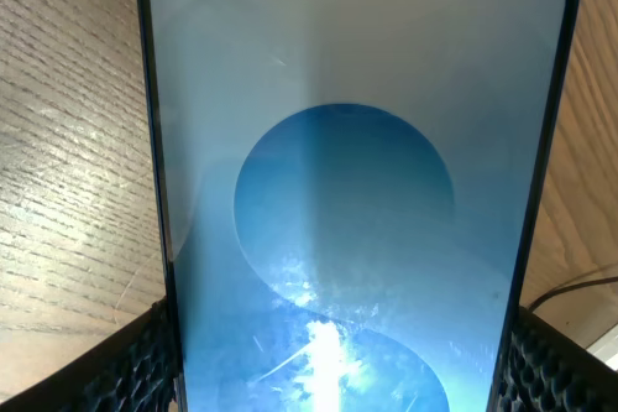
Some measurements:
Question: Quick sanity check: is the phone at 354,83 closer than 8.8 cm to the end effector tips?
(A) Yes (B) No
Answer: A

